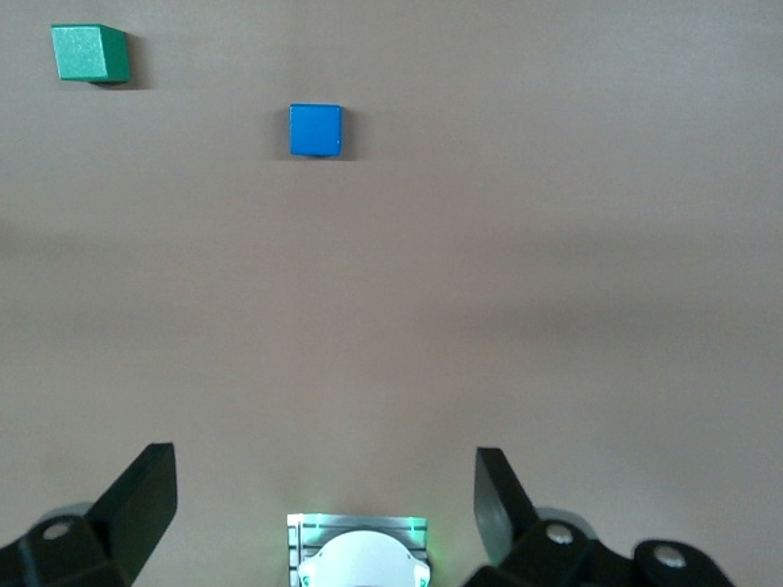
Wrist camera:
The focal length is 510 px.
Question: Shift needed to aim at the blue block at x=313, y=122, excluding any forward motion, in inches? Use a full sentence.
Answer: In the wrist camera view, aligning the jaws with the blue block at x=313, y=122 takes a move of 1.5 inches left and 6.7 inches up.

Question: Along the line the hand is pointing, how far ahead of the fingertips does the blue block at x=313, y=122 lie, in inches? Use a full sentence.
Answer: The approach depth from the fingertips to the blue block at x=313, y=122 is about 14.5 inches.

